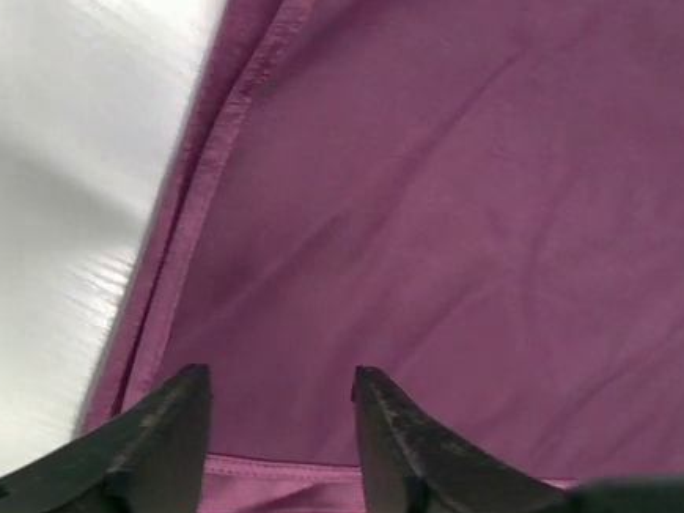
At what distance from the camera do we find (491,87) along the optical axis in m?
0.21

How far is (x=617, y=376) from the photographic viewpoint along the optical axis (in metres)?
0.31

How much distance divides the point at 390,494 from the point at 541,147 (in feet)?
0.58

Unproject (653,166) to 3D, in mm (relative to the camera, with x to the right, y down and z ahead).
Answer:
(127, -36, 261)

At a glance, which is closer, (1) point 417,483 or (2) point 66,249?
(1) point 417,483

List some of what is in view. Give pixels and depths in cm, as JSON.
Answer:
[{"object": "hem", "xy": [272, 480], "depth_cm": 23.4}]

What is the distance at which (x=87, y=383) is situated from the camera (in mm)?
187

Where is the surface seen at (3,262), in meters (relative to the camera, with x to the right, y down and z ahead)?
(-0.093, 0.001, 0.164)

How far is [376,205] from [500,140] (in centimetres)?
5.2

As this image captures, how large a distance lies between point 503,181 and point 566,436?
5.90 inches

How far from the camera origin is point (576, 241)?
0.846ft

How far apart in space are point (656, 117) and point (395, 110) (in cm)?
11.7

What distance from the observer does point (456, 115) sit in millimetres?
212

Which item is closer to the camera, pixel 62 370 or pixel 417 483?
pixel 417 483

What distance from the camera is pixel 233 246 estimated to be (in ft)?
0.63

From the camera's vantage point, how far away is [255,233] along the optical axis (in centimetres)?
19.5

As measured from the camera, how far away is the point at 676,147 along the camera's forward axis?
0.862 feet
